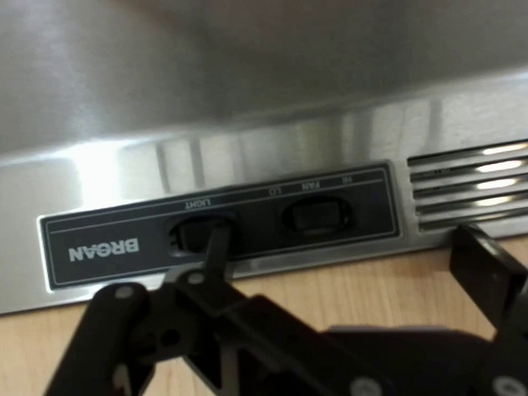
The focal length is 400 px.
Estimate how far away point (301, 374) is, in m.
0.073
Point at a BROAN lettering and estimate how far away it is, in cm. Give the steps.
Location: (104, 249)
Edge pixels: (69, 255), (138, 244)
Size in the image = √((138 − 69)² + (255 − 244)²) = 70 px
True size ≈ 2.9 cm
Distance from the camera = focal length × true size ÷ size in the image = 400 × 2.9 ÷ 70 = 16.6 cm
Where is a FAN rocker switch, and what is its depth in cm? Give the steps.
Location: (317, 216)
Edge pixels: (282, 219), (351, 212)
Size in the image = √((351 − 282)² + (219 − 212)²) = 69 px
True size ≈ 2.7 cm
Distance from the camera = focal length × true size ÷ size in the image = 400 × 2.7 ÷ 69 = 15.7 cm
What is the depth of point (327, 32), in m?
0.125
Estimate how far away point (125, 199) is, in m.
0.165
